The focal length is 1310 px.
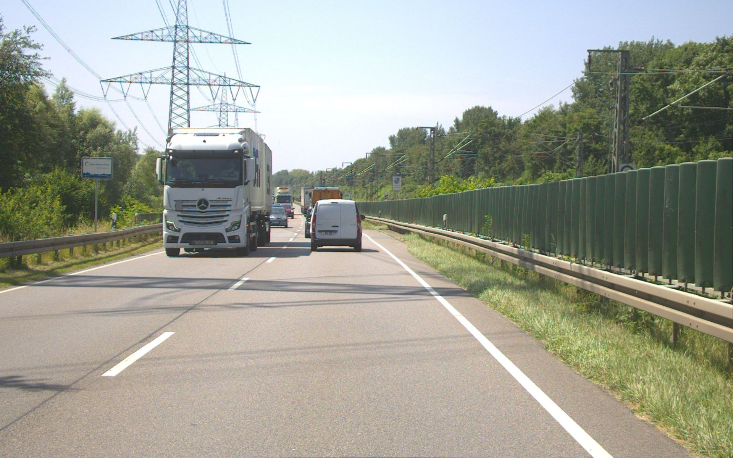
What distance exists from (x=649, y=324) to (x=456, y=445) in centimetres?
690

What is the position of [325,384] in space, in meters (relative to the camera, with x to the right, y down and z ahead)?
(-0.34, 1.37, 11.31)

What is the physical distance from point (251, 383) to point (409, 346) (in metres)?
3.37

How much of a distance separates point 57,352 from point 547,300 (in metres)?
8.62

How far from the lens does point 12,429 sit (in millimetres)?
8763

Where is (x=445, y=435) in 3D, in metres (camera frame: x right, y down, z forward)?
(0.55, 1.42, 8.87)

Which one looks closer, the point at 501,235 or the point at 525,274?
the point at 525,274

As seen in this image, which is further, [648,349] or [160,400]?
[648,349]

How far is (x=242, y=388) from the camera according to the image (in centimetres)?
1096

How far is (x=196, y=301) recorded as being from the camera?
20335mm

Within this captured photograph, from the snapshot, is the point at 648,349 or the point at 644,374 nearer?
the point at 644,374

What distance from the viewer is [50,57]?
254ft

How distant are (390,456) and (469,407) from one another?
6.85 feet

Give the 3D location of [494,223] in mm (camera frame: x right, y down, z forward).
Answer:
(3330, -37, 33465)

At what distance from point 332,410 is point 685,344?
4.97 m

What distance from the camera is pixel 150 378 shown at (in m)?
11.4

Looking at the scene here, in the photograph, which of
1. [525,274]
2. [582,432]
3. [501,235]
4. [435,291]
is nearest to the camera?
[582,432]

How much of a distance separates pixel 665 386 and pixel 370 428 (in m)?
2.86

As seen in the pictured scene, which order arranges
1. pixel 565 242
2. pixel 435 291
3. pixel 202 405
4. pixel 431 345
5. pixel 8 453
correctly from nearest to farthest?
pixel 8 453 → pixel 202 405 → pixel 431 345 → pixel 565 242 → pixel 435 291

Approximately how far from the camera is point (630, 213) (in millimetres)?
16369

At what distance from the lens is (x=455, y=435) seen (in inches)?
350

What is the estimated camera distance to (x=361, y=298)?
2155cm

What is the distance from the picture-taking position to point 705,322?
11337 mm
